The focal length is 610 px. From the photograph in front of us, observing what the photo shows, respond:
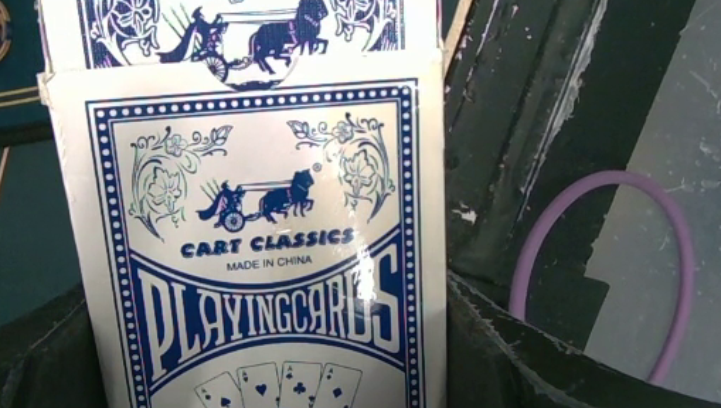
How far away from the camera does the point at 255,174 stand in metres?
0.099

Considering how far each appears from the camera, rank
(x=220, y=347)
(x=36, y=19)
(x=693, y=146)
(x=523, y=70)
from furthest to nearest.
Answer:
(x=693, y=146)
(x=523, y=70)
(x=36, y=19)
(x=220, y=347)

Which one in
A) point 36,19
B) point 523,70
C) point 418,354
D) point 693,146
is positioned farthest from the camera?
point 693,146

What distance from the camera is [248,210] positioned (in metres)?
0.101

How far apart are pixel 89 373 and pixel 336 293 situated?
1.72 inches

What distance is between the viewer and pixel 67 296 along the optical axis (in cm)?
10.8

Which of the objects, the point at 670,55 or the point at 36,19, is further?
the point at 670,55

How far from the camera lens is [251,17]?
0.093m

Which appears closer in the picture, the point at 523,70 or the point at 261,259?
the point at 261,259

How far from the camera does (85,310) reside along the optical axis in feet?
0.336

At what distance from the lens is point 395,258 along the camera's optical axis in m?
0.108

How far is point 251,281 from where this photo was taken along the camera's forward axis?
104mm

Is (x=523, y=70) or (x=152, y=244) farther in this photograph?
(x=523, y=70)

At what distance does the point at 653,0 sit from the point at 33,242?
34.0cm

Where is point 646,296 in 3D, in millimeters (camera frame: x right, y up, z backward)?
(161, -52, -361)

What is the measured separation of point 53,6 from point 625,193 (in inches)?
12.57

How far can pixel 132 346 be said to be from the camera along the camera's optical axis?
4.10 inches

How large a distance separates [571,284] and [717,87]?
13.2 centimetres

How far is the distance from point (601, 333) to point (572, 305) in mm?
26

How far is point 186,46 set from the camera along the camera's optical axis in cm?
9.3

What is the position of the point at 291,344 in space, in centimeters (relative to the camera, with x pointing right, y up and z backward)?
(-1.3, -2.5, -10.9)

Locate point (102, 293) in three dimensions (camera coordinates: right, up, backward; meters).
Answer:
(-0.044, -0.015, -0.100)

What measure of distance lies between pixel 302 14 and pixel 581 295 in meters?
0.300
